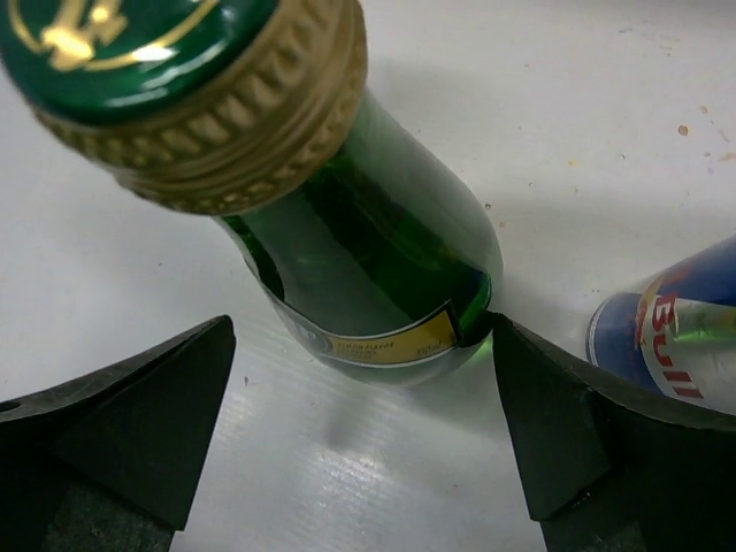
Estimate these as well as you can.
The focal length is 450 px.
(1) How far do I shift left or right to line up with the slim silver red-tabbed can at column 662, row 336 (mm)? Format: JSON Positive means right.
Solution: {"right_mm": 79}
